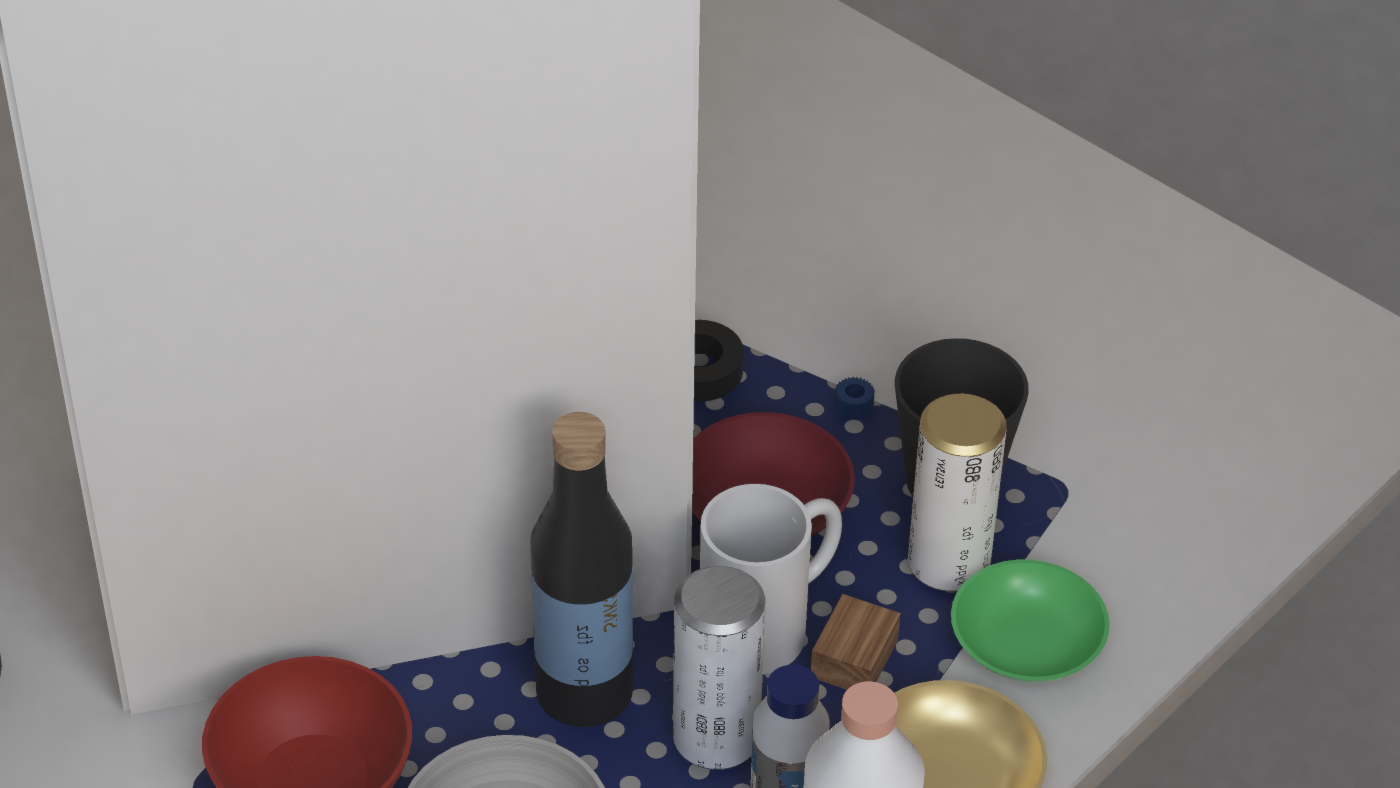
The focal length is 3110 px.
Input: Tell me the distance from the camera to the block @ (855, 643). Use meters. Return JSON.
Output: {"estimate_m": 1.92}
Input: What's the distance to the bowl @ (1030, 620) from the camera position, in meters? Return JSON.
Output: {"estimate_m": 1.97}
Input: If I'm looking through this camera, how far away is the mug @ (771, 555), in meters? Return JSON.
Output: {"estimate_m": 1.95}
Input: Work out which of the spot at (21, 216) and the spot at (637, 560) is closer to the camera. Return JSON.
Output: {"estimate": "spot at (637, 560)"}
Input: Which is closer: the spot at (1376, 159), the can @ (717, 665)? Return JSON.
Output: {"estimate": "can @ (717, 665)"}
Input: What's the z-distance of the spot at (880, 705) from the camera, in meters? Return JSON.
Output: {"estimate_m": 1.68}
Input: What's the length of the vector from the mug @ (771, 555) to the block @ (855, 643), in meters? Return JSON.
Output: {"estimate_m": 0.08}
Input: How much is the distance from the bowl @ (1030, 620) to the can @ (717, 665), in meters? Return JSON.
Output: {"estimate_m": 0.25}
